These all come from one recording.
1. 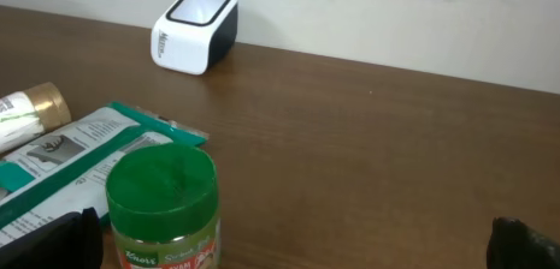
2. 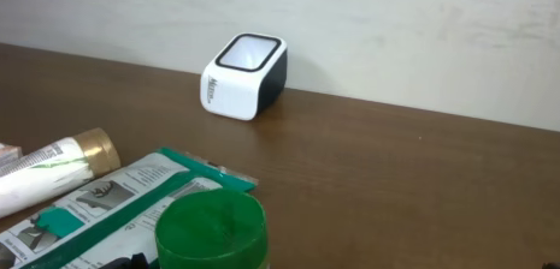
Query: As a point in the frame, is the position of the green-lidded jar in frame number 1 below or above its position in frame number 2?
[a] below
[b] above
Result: [b]
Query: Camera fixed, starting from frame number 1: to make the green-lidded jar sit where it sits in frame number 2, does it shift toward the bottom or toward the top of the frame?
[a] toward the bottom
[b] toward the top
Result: [a]
